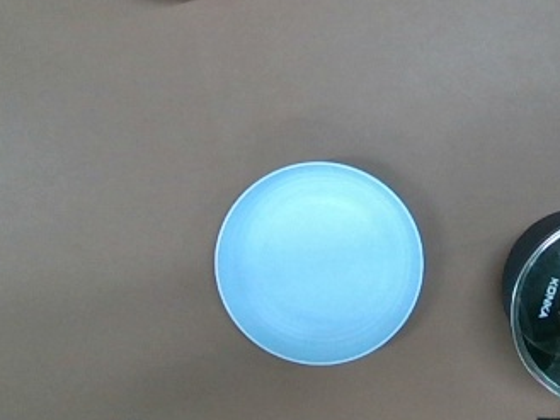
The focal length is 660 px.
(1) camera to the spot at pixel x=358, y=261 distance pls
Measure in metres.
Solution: 0.648
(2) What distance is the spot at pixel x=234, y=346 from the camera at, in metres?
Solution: 0.687
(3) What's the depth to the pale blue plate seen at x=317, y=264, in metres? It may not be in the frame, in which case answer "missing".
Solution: 0.656
